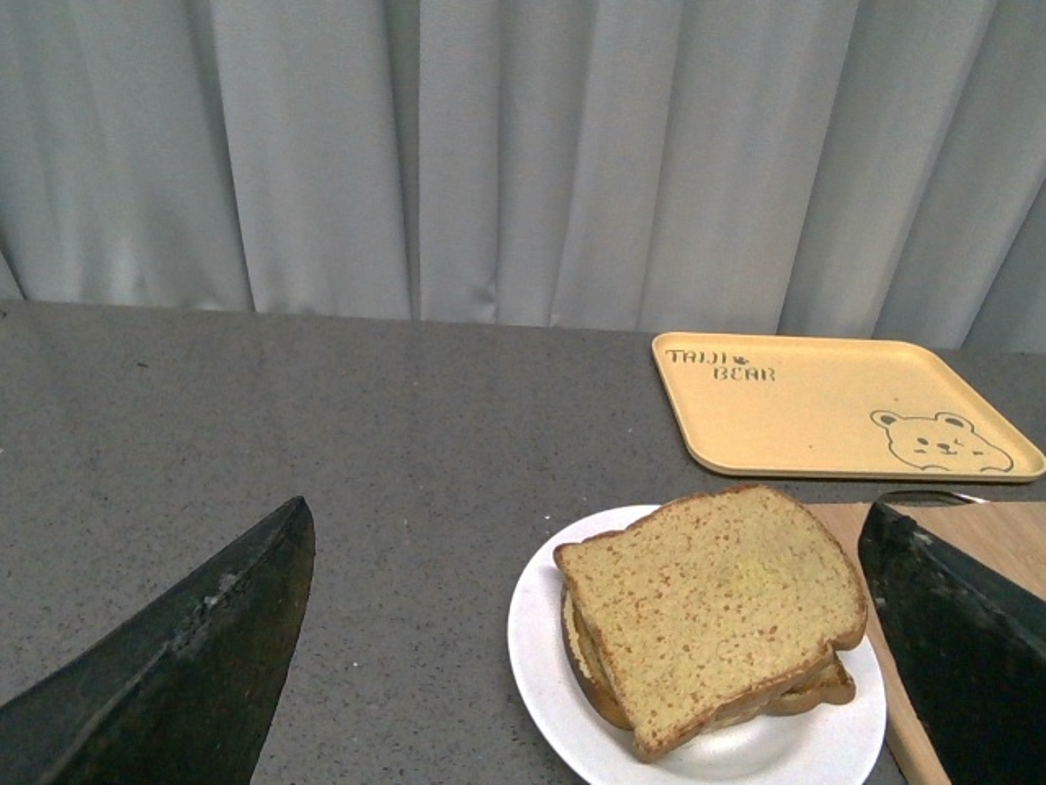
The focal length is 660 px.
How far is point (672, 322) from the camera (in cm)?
72.7
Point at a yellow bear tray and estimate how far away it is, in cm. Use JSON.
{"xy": [768, 404], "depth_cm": 61.9}
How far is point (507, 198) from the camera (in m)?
0.66
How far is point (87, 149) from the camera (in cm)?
63.9
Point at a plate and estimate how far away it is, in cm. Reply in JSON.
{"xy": [834, 743], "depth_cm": 31.6}
